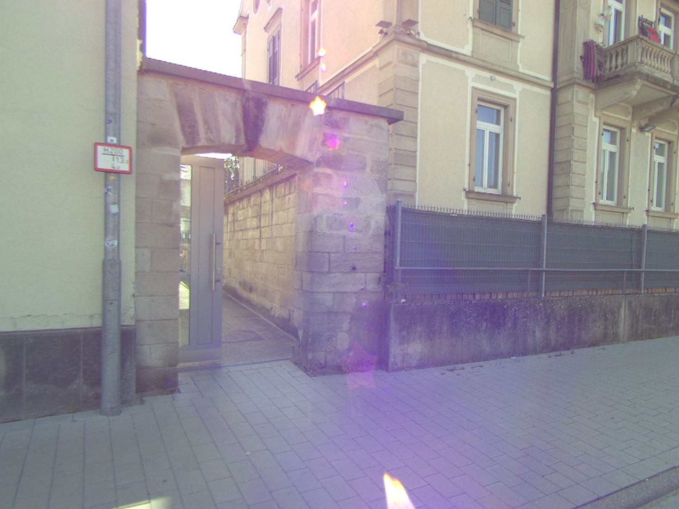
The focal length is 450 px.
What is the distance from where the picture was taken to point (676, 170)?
13.3 metres

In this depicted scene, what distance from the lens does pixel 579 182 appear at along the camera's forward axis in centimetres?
1100

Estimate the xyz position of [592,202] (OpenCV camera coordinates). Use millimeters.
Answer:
(6430, -1274, 11291)

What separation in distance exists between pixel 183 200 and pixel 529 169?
884 cm

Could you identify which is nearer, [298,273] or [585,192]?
[298,273]

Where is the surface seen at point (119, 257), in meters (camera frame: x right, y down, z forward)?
(-1.80, 0.02, 3.78)

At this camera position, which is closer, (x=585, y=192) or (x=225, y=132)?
(x=225, y=132)

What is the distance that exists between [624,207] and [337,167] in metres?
10.5

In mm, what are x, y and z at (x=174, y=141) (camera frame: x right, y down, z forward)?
(-1463, -963, 4115)

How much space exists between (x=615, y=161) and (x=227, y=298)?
10.6 metres

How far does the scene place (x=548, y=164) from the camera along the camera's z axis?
36.4ft

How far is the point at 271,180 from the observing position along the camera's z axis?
24.2ft

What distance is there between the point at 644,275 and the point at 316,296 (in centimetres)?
633

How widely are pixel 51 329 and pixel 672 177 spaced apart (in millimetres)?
15744

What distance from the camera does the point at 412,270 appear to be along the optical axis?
17.8 ft

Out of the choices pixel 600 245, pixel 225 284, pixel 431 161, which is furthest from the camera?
pixel 225 284

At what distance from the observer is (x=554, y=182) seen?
435 inches

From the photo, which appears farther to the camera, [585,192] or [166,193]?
[585,192]

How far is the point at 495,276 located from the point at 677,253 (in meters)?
4.79

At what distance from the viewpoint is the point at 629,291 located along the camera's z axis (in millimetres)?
7193

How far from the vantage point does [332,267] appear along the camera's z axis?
4.91 m

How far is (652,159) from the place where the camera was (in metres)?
13.2

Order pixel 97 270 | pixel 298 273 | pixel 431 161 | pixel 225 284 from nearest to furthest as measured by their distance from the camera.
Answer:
pixel 97 270 < pixel 298 273 < pixel 431 161 < pixel 225 284
